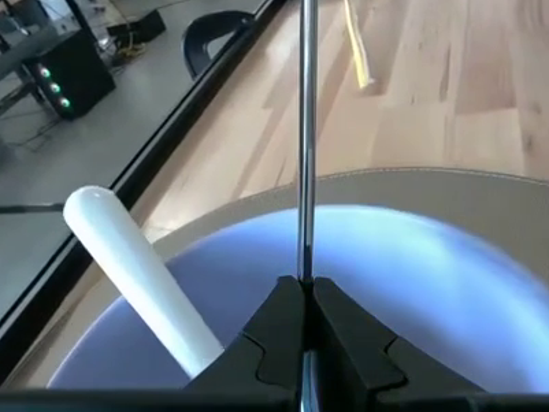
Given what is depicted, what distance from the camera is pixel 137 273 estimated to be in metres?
0.110

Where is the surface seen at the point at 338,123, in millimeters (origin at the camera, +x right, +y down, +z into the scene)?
(52, -66, 360)

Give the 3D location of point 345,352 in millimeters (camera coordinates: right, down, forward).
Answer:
(11, 24, 70)

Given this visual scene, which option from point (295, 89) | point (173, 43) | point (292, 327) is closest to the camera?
point (292, 327)

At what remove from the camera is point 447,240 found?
14.5cm

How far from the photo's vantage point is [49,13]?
12.161ft

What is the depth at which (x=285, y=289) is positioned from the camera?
0.321 feet

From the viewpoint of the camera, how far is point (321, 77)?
437 mm

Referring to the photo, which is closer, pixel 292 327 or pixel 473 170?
pixel 292 327

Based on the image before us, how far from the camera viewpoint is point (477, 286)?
13.8 centimetres

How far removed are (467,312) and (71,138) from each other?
3.360m

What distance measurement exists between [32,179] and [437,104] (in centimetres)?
299.2

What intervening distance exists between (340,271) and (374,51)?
34.3 centimetres

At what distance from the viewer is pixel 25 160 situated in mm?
3108

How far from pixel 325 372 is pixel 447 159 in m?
0.230

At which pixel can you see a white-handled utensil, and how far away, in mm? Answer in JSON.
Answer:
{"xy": [138, 277], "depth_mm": 110}

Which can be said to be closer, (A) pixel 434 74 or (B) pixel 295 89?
(A) pixel 434 74

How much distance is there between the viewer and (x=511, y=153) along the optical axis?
268 millimetres
